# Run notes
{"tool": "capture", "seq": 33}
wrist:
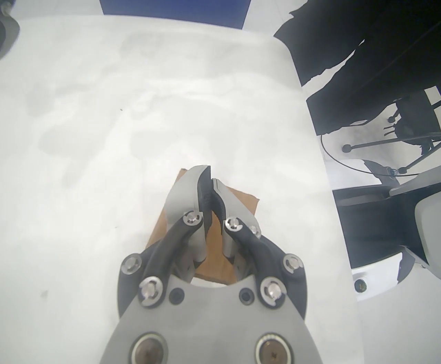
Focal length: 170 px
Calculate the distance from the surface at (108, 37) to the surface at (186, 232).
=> 39.4 cm
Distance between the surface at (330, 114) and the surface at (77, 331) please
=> 81.8 cm
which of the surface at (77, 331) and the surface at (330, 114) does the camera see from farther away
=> the surface at (330, 114)
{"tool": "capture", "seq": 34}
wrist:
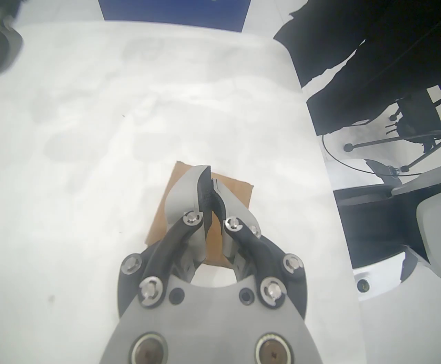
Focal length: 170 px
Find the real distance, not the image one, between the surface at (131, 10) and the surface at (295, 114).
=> 51.3 cm
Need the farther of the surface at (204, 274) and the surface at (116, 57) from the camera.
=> the surface at (116, 57)
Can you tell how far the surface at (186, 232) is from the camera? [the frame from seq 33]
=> 8.3 cm
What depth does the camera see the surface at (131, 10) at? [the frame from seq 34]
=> 40.4 cm
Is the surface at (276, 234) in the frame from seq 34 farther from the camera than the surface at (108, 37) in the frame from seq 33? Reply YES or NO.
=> NO
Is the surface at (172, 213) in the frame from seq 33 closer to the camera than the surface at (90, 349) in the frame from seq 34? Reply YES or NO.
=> YES
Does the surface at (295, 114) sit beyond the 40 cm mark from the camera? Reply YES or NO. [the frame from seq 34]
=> NO
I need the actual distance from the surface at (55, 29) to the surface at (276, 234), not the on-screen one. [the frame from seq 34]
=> 55.1 cm
